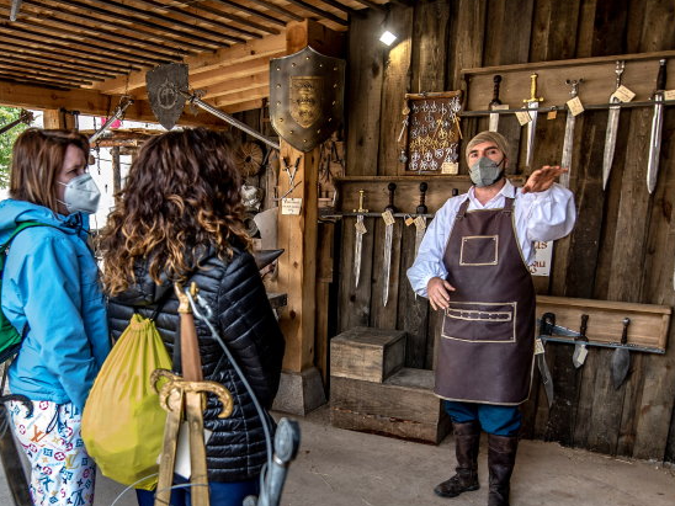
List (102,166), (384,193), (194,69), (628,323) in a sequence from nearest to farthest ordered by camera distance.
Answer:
(628,323) → (384,193) → (194,69) → (102,166)

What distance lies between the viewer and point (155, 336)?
1669mm

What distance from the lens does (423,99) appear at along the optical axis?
441 centimetres

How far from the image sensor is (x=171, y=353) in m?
1.71

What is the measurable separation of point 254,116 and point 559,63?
440 cm

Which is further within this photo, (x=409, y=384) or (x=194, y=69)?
(x=194, y=69)

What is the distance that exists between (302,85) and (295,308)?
4.72ft

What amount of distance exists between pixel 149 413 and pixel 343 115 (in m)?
3.40

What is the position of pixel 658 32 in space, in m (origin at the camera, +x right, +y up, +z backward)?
(1.62, 1.10, -3.79)

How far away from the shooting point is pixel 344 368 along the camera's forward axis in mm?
4167

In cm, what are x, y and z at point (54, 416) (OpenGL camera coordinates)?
(-85, -49, -183)

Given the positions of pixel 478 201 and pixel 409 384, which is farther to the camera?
pixel 409 384

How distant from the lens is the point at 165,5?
4149mm

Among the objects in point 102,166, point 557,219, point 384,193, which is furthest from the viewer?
point 102,166

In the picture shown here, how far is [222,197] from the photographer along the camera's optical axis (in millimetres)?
1709

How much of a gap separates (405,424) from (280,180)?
1.82m

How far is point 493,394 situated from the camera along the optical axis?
3.15 m

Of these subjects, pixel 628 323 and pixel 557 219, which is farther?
pixel 628 323

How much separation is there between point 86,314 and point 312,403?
115 inches

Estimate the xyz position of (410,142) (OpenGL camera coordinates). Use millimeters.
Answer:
(443, 686, -4448)

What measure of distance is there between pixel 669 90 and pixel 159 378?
321 cm

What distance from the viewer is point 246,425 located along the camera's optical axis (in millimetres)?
1702

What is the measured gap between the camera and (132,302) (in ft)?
5.57
